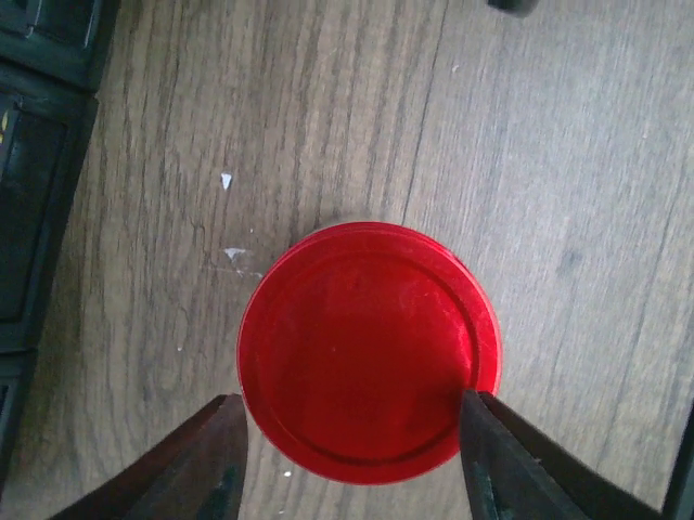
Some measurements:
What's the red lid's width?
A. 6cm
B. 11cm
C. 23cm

A

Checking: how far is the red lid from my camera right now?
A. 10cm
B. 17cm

A

